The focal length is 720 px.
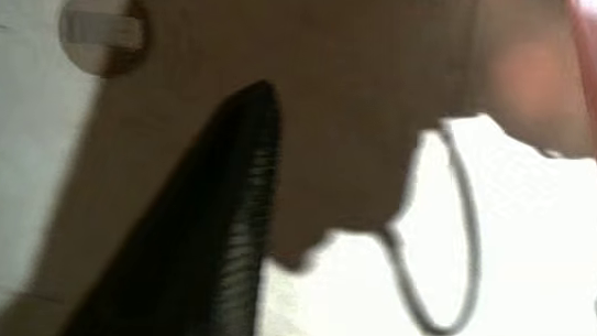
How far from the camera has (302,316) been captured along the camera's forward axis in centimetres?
48.3

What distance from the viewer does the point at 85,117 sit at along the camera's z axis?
496 mm

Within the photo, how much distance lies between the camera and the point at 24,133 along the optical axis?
510 mm

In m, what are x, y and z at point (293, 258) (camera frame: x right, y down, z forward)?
(-0.002, 0.058, 0.477)

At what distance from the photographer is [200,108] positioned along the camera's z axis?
475 millimetres

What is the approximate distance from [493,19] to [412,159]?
9.9 cm

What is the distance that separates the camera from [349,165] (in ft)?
1.497

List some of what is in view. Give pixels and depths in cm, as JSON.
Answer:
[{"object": "round door stop", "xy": [98, 28], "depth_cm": 48.1}]

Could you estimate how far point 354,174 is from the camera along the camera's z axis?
0.456m

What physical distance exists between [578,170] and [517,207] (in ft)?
0.145

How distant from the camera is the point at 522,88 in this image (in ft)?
1.376

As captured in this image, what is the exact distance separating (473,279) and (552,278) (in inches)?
1.95

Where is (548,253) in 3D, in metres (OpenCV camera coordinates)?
(0.155, 0.054, 0.434)

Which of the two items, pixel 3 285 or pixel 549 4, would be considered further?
pixel 3 285

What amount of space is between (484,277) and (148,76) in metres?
0.248

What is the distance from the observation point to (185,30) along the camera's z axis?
1.531 ft
